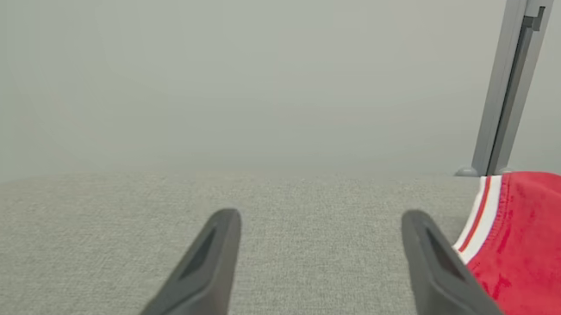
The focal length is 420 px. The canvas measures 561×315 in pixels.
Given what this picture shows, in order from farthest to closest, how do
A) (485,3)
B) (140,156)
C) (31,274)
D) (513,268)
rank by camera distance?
(140,156) > (485,3) > (31,274) > (513,268)

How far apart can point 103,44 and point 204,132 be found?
196 millimetres

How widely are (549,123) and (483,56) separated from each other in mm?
164

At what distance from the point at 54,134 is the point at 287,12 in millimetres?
452

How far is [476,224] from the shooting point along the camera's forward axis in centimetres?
26.7

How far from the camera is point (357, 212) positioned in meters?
0.342

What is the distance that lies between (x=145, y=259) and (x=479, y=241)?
0.743 ft

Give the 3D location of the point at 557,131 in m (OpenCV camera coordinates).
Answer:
(0.452, -0.045, 0.643)

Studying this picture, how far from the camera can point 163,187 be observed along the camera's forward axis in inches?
16.03

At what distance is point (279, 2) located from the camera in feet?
2.046

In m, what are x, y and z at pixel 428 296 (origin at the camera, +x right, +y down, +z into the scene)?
(0.029, 0.027, 0.078)

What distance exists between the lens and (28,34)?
27.40 inches

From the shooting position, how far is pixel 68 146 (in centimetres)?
77.1

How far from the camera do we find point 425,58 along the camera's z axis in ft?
2.050

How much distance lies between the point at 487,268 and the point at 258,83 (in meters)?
0.500

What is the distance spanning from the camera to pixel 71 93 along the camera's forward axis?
728 mm

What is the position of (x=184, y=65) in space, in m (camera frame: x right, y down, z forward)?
(-0.146, -0.139, 0.683)

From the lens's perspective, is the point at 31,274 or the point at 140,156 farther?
the point at 140,156

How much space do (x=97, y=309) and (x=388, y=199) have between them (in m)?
0.238

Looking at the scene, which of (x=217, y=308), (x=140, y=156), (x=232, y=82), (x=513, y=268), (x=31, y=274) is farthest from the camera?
(x=140, y=156)

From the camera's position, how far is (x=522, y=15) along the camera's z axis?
58.6 cm

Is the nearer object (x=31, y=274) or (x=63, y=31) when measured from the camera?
(x=31, y=274)

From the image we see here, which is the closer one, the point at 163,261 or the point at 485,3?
the point at 163,261
